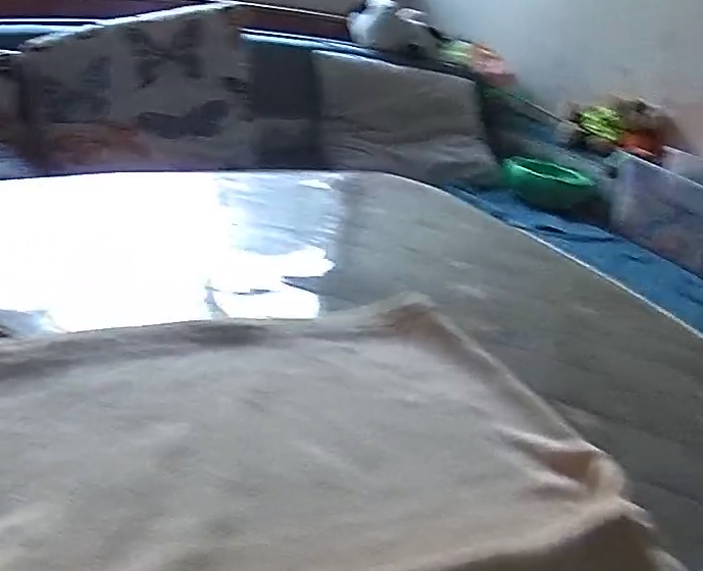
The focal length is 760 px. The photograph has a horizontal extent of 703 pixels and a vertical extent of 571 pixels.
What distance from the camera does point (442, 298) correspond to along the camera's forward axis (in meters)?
0.507

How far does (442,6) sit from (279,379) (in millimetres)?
3076

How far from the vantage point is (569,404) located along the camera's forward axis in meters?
0.403

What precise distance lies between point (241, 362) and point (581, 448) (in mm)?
163

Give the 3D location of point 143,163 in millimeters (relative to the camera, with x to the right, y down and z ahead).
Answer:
(-515, -322, 1861)

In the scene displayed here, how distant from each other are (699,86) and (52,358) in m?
2.366

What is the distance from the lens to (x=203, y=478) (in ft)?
0.884

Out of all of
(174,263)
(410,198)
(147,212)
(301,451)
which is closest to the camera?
(301,451)

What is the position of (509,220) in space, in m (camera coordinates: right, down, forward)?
(0.428, -0.186, 2.045)

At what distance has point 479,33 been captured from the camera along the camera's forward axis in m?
2.964

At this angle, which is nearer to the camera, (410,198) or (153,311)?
(153,311)

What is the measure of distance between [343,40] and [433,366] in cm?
251.5

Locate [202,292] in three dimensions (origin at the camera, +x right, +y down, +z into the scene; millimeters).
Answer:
(-87, 3, 443)

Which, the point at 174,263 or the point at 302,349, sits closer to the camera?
the point at 302,349

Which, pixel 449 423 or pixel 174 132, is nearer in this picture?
pixel 449 423

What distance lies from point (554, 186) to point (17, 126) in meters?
1.499

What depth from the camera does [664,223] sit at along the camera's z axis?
206.2 centimetres

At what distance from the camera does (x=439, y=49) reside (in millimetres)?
2603

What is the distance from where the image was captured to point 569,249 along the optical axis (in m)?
1.918

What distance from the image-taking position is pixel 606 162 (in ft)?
7.559

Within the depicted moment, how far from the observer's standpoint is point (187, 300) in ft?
1.403

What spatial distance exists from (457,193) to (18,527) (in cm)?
204.0

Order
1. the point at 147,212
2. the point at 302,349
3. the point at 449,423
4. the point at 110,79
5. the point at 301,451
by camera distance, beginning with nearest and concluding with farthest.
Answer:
1. the point at 301,451
2. the point at 449,423
3. the point at 302,349
4. the point at 147,212
5. the point at 110,79
